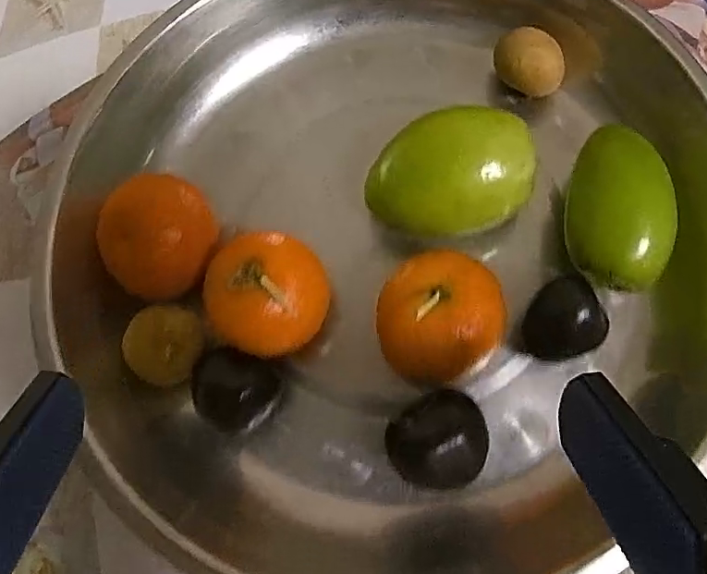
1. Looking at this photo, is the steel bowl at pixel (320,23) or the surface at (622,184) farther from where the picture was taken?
the steel bowl at pixel (320,23)
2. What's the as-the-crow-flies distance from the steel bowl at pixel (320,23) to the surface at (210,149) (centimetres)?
6.7 cm
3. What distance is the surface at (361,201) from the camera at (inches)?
7.6 in
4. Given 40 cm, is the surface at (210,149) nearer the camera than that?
yes
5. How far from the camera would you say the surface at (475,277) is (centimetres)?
15.4 cm
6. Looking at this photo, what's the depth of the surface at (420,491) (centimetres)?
16.6 cm
